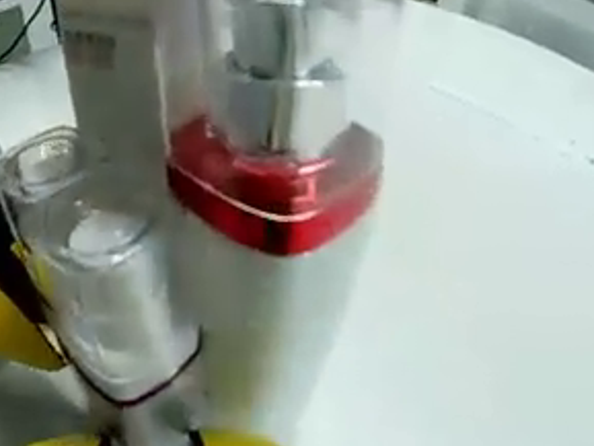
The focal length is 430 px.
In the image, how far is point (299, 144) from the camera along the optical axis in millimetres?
74

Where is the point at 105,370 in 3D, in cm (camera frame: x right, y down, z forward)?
(-3.9, 3.2, 8.1)

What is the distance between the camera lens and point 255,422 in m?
0.119

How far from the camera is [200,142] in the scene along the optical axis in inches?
3.17

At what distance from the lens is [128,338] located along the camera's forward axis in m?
0.078

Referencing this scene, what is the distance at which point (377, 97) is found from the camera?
432 mm

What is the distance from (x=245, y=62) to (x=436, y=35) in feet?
2.424

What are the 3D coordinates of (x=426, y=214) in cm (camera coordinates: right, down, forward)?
(9.0, -0.6, 28.8)

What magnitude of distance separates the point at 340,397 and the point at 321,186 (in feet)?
0.439

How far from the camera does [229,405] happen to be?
11.3cm

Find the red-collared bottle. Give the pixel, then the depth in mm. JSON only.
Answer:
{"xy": [276, 157], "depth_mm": 75}

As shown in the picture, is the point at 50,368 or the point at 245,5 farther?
the point at 50,368

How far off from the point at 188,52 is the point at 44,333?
0.106m

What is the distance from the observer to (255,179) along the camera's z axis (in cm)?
7.3

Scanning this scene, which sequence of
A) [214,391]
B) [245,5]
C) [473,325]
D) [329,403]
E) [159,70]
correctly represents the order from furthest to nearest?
1. [473,325]
2. [329,403]
3. [214,391]
4. [159,70]
5. [245,5]

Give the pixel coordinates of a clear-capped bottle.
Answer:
(95, 264)

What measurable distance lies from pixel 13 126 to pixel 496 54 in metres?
0.735

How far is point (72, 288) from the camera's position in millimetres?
69

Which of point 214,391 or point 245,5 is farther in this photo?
point 214,391
